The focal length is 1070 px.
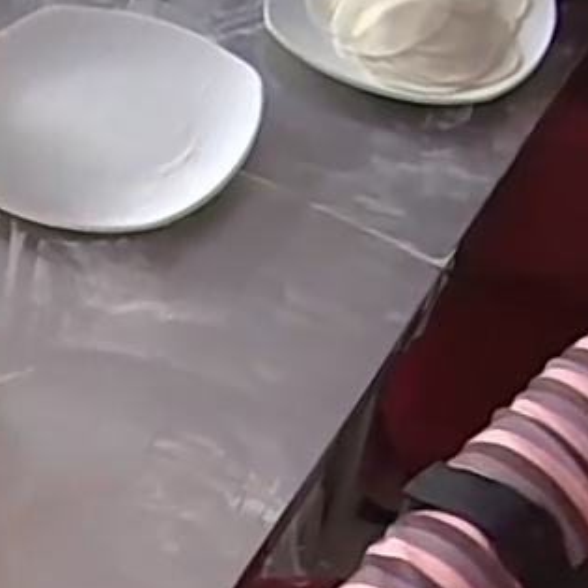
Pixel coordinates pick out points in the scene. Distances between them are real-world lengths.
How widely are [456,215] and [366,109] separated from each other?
10.0cm

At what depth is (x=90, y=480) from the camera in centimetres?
49.1

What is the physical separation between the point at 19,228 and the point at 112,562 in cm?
20.3

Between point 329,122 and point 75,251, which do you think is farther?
point 329,122

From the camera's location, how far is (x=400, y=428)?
969 mm

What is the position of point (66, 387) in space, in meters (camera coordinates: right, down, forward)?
(-0.115, 0.047, 0.530)

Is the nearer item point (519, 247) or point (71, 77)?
point (71, 77)

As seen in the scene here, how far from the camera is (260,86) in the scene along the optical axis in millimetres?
667

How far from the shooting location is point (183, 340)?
21.87 inches

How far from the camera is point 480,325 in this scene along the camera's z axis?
835mm

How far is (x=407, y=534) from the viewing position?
0.40 metres

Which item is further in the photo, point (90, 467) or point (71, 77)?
point (71, 77)

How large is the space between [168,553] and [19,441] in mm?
92

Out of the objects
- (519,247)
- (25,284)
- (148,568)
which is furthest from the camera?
(519,247)

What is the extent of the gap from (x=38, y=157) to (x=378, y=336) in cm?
21.5

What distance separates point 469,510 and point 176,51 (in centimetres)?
39.0

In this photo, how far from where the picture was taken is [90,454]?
0.50m

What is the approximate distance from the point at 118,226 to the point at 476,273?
303 mm

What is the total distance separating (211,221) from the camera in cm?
61.0

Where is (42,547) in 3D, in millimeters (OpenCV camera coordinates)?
(-113, 114, 471)

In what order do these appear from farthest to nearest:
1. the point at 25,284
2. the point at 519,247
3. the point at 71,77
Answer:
the point at 519,247
the point at 71,77
the point at 25,284

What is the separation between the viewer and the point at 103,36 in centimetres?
67.9

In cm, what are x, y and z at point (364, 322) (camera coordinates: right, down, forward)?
(3.8, 1.5, 58.0)
